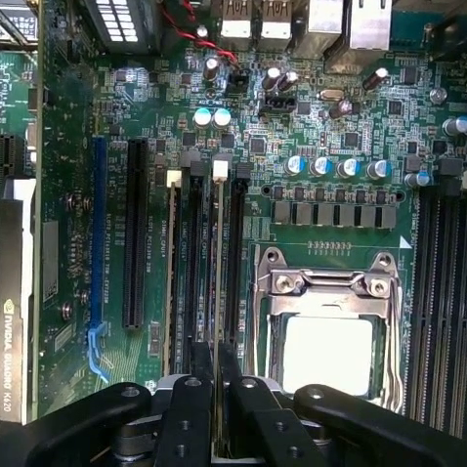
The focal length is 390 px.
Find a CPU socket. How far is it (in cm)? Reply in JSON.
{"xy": [329, 331], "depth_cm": 18.5}
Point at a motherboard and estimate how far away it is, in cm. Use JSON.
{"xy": [340, 126], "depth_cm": 18.7}
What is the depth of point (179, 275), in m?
0.19
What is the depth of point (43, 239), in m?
0.12
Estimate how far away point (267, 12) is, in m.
0.17
